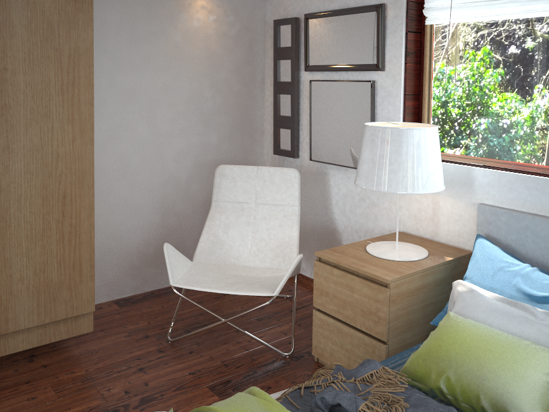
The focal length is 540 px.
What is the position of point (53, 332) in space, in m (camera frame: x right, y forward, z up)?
(-0.99, 2.52, -0.55)

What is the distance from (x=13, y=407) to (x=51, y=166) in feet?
3.12

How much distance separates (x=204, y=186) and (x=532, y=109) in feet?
6.51

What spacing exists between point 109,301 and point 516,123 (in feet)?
7.88

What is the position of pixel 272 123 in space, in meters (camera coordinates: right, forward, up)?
(-0.01, 3.68, 0.56)

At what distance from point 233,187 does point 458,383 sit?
173 cm

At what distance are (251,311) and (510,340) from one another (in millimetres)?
1155

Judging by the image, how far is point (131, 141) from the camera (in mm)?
3158

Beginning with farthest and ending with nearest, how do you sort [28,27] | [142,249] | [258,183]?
[142,249] > [258,183] > [28,27]

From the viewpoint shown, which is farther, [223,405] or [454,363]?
[454,363]

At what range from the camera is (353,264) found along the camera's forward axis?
240 centimetres

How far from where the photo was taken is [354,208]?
3190 millimetres

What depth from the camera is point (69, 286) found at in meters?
2.49

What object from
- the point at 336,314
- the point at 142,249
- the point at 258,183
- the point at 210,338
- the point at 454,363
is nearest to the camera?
the point at 454,363

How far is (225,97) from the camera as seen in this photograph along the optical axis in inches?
138

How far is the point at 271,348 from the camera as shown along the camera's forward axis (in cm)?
269

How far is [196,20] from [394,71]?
4.22 ft

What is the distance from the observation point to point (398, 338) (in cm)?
233

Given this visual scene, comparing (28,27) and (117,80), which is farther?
(117,80)

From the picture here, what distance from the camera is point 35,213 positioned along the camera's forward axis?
91.5 inches

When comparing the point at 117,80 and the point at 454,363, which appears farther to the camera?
the point at 117,80

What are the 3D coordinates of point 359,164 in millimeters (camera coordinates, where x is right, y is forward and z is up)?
(386, 2461, 186)

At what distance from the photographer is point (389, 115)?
2885mm
